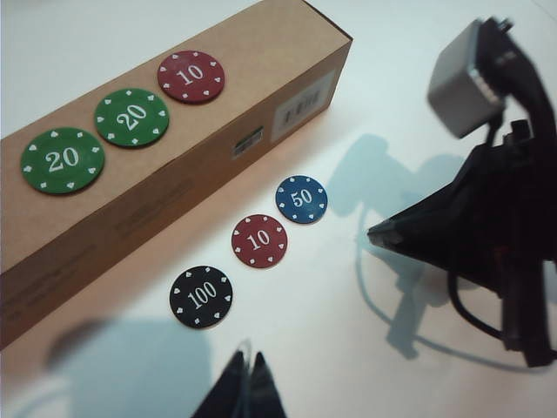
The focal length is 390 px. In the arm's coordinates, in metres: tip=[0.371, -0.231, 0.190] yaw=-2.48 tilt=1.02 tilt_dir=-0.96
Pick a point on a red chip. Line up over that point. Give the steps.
Red chip: at (190, 74)
Going straight down, the gripper lands at: (241, 404)
Offset right in the picture: about -0.045 m
Offset up in the picture: about 0.169 m
Picture right, in the arm's axes = (cos(yaw), sin(yaw)) = (cos(-2.48), sin(-2.48)) = (-0.789, -0.614)
Picture up, in the arm's axes = (-sin(yaw), cos(yaw)) = (0.614, -0.789)
Move = offset right * picture right + offset up * picture up = -0.045 * (-0.789, -0.614) + 0.169 * (0.614, -0.789) = (0.139, -0.106) m
Target = tip + move = (0.371, -0.231) + (0.139, -0.106) = (0.510, -0.337) m
Distance to move = sqrt(0.139^2 + (-0.106)^2) = 0.175 m
Lined up before the move (within 0.02 m)? 0.175 >= 0.02, so no
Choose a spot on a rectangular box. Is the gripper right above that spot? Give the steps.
Rectangular box: at (281, 52)
Going straight down, the gripper lands at: (241, 404)
Offset right in the picture: about 0.009 m
Offset up in the picture: about 0.201 m
Picture right, in the arm's axes = (cos(yaw), sin(yaw)) = (cos(-2.48), sin(-2.48)) = (-0.789, -0.614)
Picture up, in the arm's axes = (-sin(yaw), cos(yaw)) = (0.614, -0.789)
Move = offset right * picture right + offset up * picture up = 0.009 * (-0.789, -0.614) + 0.201 * (0.614, -0.789) = (0.116, -0.164) m
Target = tip + move = (0.371, -0.231) + (0.116, -0.164) = (0.487, -0.395) m
Distance to move = sqrt(0.116^2 + (-0.164)^2) = 0.201 m
Lined up (within 0.02 m)? 0.201 >= 0.02, so no
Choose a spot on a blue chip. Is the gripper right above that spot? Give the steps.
Blue chip: at (300, 198)
Going straight down, the gripper lands at: (241, 404)
Offset right in the picture: about 0.032 m
Offset up in the picture: about 0.136 m
Picture right, in the arm's axes = (cos(yaw), sin(yaw)) = (cos(-2.48), sin(-2.48)) = (-0.789, -0.614)
Picture up, in the arm's axes = (-sin(yaw), cos(yaw)) = (0.614, -0.789)
Move = offset right * picture right + offset up * picture up = 0.032 * (-0.789, -0.614) + 0.136 * (0.614, -0.789) = (0.058, -0.127) m
Target = tip + move = (0.371, -0.231) + (0.058, -0.127) = (0.429, -0.358) m
Distance to move = sqrt(0.058^2 + (-0.127)^2) = 0.140 m
Lined up (within 0.02 m)? 0.140 >= 0.02, so no
